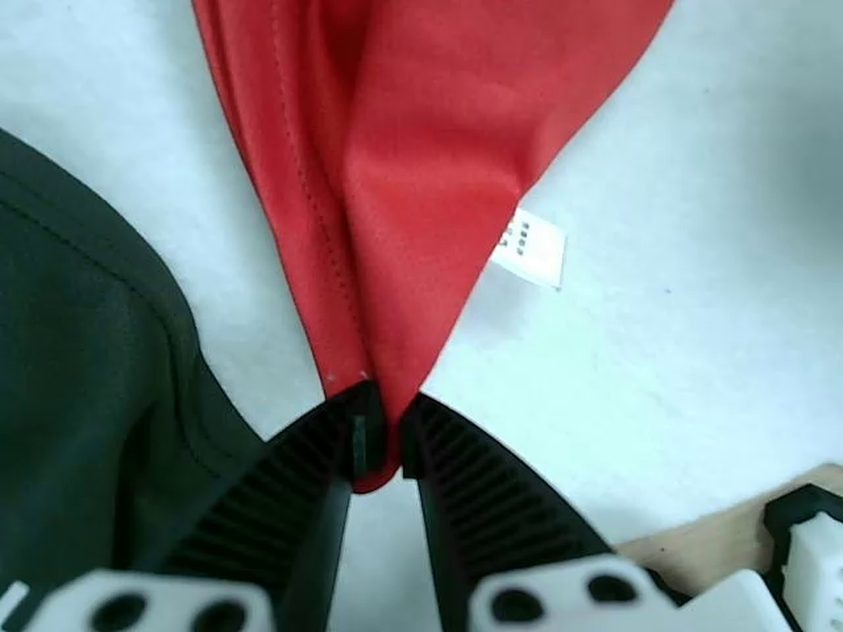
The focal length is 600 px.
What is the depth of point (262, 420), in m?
0.163
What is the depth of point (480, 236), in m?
0.130
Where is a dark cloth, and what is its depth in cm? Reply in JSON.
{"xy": [79, 396], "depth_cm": 12.3}
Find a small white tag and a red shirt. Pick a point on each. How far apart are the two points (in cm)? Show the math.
Small white tag: at (534, 249), depth ≈ 14.1 cm
Red shirt: at (422, 132), depth ≈ 12.2 cm
Gap in the image plane ≈ 3.5 cm
Depth gap = 14.1 - 12.2 = 1.9 cm
Straight-line distance = sqrt(gap in the image plane^2 + depth gap^2) = sqrt(3.5^2 + 1.9^2) = 4.0 cm
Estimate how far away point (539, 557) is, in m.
0.082
